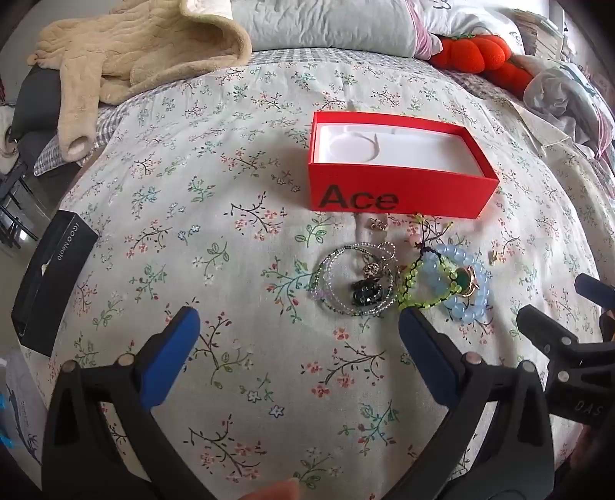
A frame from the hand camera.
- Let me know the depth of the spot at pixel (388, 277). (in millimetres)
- 178 millimetres.
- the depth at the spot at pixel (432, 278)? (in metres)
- 0.163 metres.
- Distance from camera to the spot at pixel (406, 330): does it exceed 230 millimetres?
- No.
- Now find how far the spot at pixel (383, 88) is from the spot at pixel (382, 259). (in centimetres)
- 35.9 centimetres.
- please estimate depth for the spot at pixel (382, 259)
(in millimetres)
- 187 millimetres.
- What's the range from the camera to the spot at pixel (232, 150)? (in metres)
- 0.279 metres.
